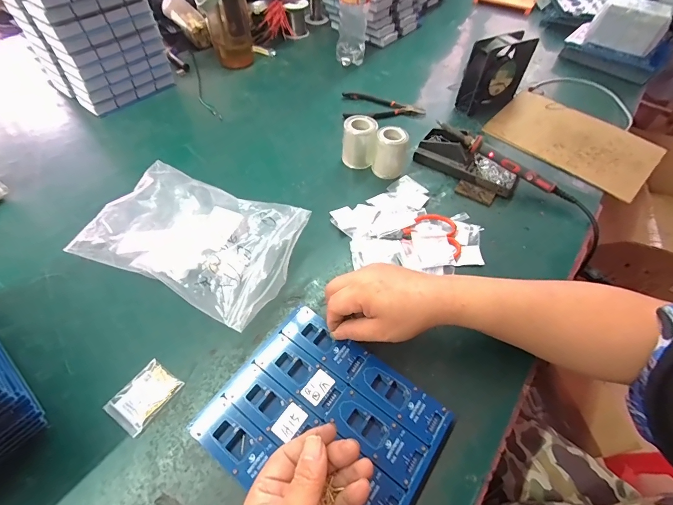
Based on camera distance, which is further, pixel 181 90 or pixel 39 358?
pixel 181 90

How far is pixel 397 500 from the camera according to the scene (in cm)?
29.3

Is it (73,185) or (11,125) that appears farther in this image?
(11,125)

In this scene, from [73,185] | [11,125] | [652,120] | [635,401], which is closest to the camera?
[635,401]

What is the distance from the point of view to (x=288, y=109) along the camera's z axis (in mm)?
649

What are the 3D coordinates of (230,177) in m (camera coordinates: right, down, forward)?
(-0.165, -0.117, 0.540)

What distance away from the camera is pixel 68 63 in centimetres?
56.3

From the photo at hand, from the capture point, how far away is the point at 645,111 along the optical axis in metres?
1.607

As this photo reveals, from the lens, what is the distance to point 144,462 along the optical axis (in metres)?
0.313

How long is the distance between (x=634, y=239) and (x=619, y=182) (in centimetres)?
78.1

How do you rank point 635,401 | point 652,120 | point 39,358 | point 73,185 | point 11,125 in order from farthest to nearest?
1. point 652,120
2. point 11,125
3. point 73,185
4. point 39,358
5. point 635,401

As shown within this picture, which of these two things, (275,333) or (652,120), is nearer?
(275,333)

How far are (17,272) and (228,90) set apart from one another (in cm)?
47.3

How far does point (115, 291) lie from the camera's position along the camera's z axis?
0.413 m

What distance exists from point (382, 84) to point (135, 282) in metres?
0.604

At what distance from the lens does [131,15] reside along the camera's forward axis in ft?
1.925

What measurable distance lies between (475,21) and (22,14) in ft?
3.501

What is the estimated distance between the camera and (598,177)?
552 millimetres

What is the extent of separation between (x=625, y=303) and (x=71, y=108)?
0.872 metres

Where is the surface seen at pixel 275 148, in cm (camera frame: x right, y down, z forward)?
(-10.3, -17.4, 58.7)

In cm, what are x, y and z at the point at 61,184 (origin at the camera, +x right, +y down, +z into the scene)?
(-41.2, -10.1, 52.1)

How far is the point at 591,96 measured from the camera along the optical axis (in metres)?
0.745

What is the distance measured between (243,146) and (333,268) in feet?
0.937
